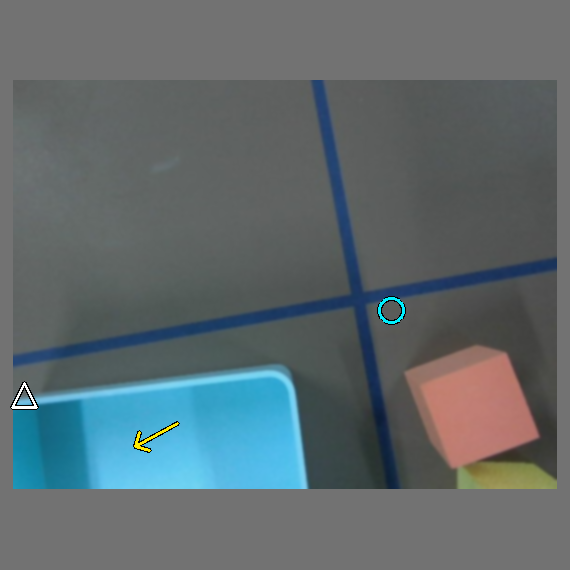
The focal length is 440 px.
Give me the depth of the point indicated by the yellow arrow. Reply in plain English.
Its depth is about 14.6 inches.

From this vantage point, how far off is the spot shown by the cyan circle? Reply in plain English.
14.3 inches or so.

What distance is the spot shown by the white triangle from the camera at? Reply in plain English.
Around 15.1 inches.

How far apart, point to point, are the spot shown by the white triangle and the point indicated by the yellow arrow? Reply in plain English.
4.3 inches or so.

